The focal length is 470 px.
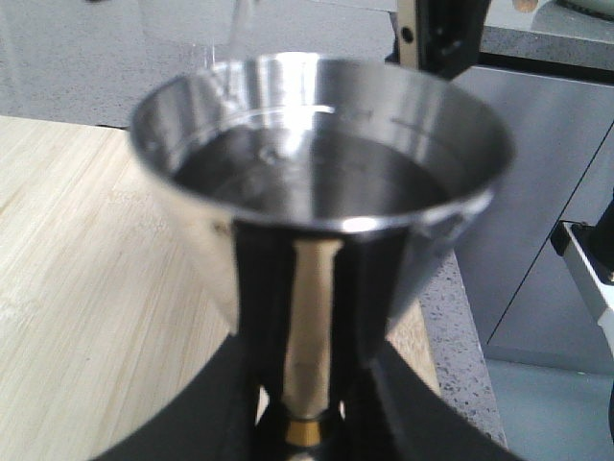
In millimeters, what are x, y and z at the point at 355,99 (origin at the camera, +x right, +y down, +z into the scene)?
(10, -23, 96)

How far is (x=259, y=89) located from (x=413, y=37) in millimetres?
54

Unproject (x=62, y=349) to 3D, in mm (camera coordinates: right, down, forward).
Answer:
(-92, 52, 180)

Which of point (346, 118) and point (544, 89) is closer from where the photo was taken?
point (346, 118)

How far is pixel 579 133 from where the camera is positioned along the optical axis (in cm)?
77.4

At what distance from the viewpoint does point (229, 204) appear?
83mm

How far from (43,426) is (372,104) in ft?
0.49

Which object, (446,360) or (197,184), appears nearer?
(197,184)

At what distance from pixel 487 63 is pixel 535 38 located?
0.07 metres

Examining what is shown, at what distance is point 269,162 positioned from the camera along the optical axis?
0.296 ft

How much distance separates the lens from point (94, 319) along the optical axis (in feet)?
0.63

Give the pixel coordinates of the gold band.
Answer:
(307,429)

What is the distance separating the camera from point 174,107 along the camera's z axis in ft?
0.26

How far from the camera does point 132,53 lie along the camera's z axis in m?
0.46

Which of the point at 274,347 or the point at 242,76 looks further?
the point at 242,76

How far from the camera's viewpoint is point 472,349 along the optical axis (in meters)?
0.23

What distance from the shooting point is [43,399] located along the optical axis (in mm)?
164

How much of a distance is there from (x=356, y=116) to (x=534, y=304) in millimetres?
1086
